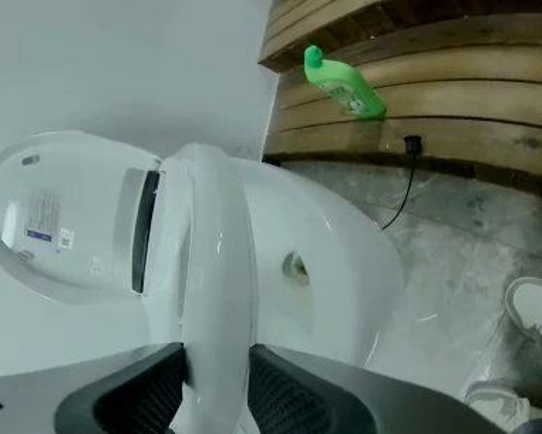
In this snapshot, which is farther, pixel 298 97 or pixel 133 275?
pixel 298 97

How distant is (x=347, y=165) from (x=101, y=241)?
73.0cm

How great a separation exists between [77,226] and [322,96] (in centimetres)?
79.0

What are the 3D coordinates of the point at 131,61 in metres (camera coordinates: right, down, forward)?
(-0.384, -0.487, 0.495)

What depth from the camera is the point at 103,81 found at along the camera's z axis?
0.46 metres

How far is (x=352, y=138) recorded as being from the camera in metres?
0.55

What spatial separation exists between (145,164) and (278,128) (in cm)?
49.8

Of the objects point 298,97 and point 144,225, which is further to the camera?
point 298,97

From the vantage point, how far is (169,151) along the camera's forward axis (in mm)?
623

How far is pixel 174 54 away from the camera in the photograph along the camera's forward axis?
0.57m

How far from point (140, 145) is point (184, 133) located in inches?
5.79

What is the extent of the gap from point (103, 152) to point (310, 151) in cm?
56.7

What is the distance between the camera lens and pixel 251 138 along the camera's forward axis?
0.79 m

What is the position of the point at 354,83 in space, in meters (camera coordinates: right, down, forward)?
(0.173, -0.262, 0.401)

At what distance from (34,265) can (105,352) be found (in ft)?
1.50

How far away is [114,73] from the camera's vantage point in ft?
1.55

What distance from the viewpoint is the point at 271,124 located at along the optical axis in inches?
32.28

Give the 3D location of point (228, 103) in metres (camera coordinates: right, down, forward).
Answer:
(-0.134, -0.400, 0.708)

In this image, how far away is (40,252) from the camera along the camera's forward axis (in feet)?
1.18

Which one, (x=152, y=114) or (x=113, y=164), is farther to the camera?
(x=152, y=114)

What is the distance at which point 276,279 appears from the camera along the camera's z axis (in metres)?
0.54
